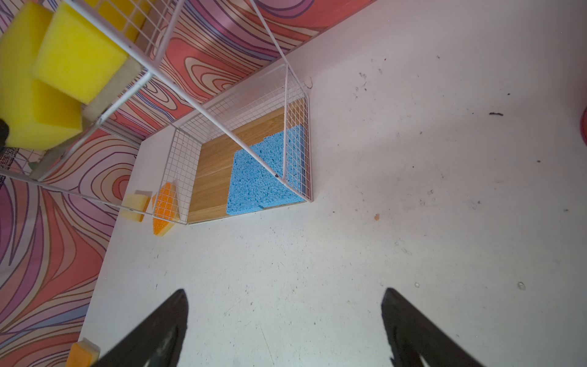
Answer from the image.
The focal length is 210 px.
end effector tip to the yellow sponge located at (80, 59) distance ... 0.170 meters.
